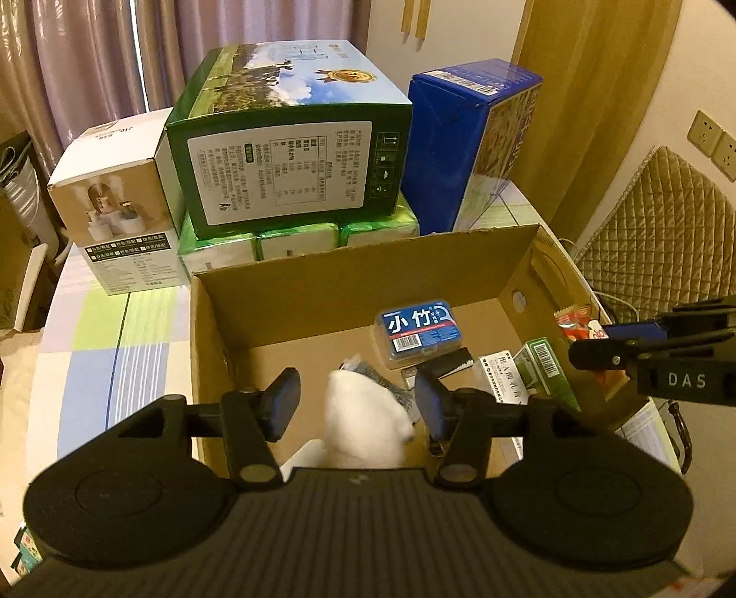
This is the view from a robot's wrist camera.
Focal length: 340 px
Along the camera's depth axis, how much farther is the spot at (171, 263) than the spot at (619, 482) in inches? Roughly is fine. Answer in a sentence.
Answer:
The range offset of the spot at (171, 263) beyond the spot at (619, 482) is 12 in.
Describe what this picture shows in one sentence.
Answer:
A black gripper reaches over an open cardboard box holding a few small items, on a table with a checked cloth and several packaged boxes behind it.
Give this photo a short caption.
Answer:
Gripper over an open cardboard box
What is the distance between the cardboard box at pixel (322, 284) and the spot at (478, 377), measured point to point in inches? Roughly is fine. Answer in a sentence.
Answer:
Measured point to point, the cardboard box at pixel (322, 284) and the spot at (478, 377) are 7 in apart.
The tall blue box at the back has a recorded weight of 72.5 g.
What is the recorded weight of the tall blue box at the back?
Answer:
72.5 g
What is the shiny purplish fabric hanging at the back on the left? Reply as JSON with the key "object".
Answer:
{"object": "curtain"}
